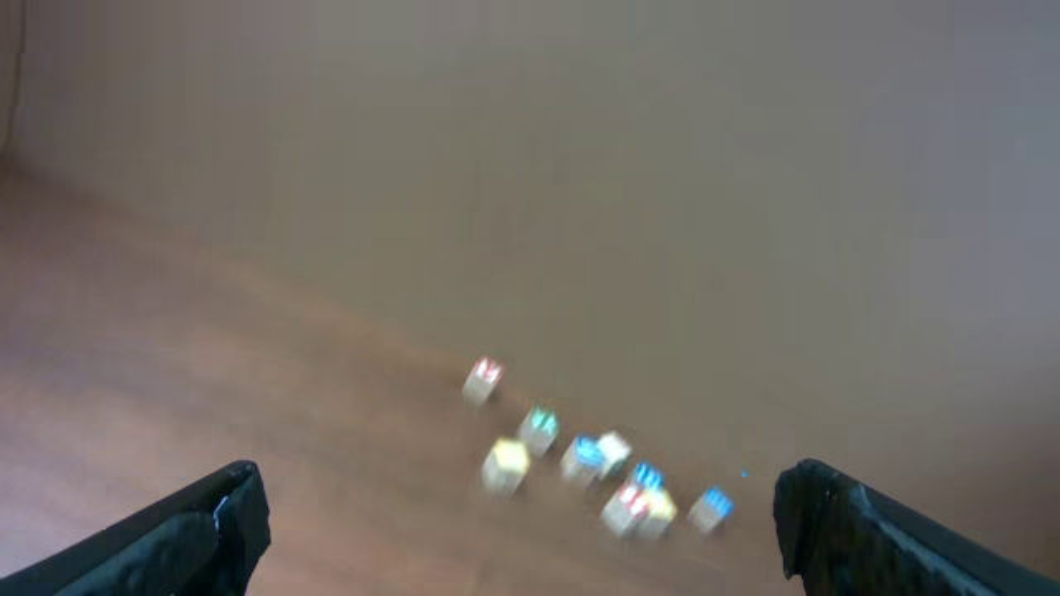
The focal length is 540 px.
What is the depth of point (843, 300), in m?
0.63
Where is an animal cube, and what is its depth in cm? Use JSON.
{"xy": [505, 466], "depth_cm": 49.2}
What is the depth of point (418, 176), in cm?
59.3
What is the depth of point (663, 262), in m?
0.62
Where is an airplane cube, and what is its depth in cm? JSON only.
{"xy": [713, 507], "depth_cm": 59.8}
